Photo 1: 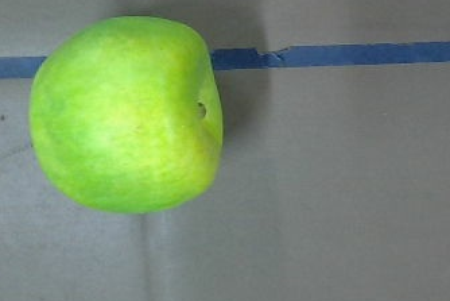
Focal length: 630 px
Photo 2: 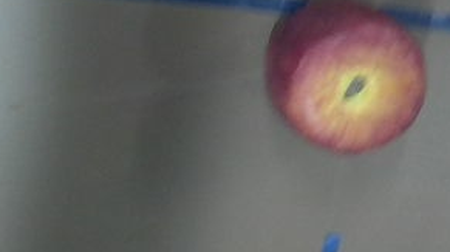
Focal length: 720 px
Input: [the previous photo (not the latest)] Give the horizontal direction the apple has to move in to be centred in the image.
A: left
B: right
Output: B: right
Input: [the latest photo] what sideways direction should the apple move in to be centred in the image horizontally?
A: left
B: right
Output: A: left
